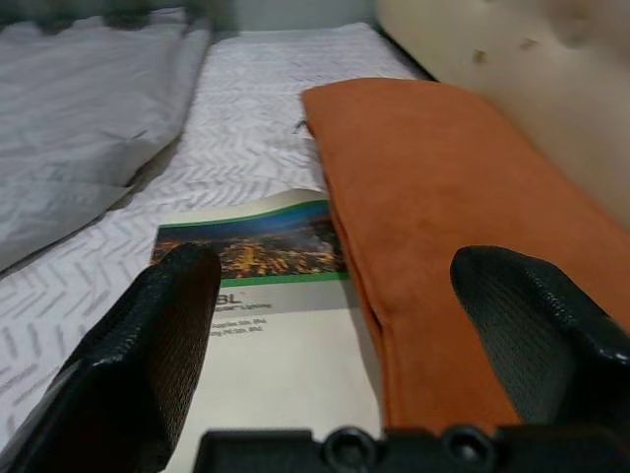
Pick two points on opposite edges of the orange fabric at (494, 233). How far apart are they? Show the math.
Physical span ≈ 19.4 cm
Edges: (352, 271), (597, 207)
Span in the image = √((597 - 352)² + (271 - 207)²) = 253 px
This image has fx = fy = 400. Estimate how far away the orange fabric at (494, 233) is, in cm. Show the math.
Distance = focal length × physical span / span in the image = 400 × 19.4 / 253 = 30.7 cm
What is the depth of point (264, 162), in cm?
51.0
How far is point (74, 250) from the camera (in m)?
0.39
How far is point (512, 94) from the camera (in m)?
0.45
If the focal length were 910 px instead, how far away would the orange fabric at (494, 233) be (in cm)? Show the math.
Distance = focal length × physical span / span in the image = 910 × 19.4 / 253 = 69.8 cm
